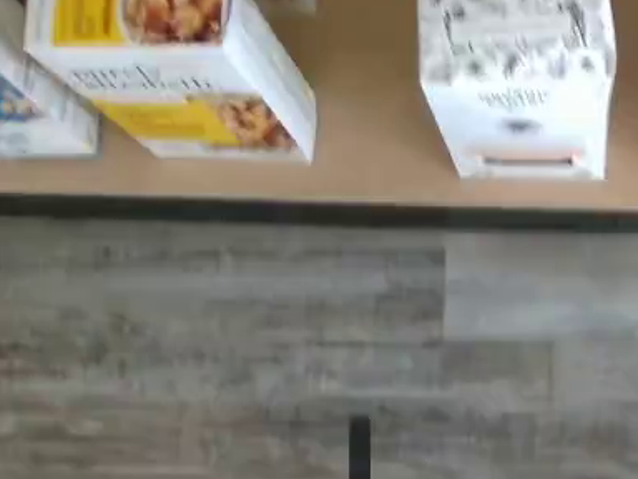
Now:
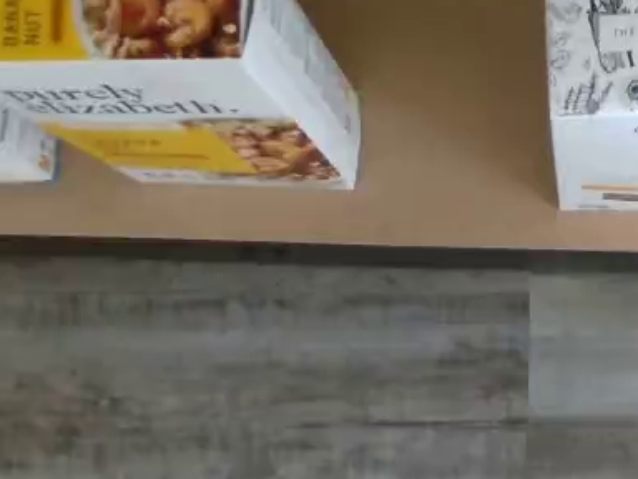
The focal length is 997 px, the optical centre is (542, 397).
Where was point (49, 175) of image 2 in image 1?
[93, 150]
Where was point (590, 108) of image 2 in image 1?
[447, 80]
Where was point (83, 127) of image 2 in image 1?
[120, 101]
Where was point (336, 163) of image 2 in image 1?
[297, 139]
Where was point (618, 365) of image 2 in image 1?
[511, 300]
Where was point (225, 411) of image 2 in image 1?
[216, 334]
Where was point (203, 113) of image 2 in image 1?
[199, 89]
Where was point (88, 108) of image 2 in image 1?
[124, 84]
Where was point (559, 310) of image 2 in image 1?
[468, 260]
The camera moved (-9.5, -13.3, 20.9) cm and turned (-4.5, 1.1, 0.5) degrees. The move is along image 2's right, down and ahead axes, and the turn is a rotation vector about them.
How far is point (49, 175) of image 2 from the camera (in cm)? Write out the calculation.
Match in image 1: (93, 150)
Lens distortion: small
With the camera's turn undone = (93, 150) rotated by (4.5, -1.1, -0.5) degrees = (57, 67)
Parallax in y = 67 - 175 = -108 px
Pixels from centre = 67 - 397 = -330 px
Depth = (focal length × move down - pixels from centre × move ahead) / parallax = (997 × (-13.3) - (-330) × 20.9) / (-108) = (-13260.1 - (-6897)) / (-108) = -6363.1 / (-108) = 58.9 cm
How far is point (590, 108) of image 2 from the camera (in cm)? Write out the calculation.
Match in image 1: (447, 80)
Lens distortion: small
With the camera's turn undone = (447, 80) rotated by (4.5, -1.1, -0.5) degrees = (421, -8)
Parallax in x = 421 - 590 = -169 px
Pixels from centre = 421 - 542 = -121 px
Depth = (focal length × move right - pixels from centre × move ahead) / parallax = (997 × (-9.5) - (-121) × 20.9) / (-169) = (-9471.5 - (-2528.9)) / (-169) = -6942.6 / (-169) = 41.1 cm
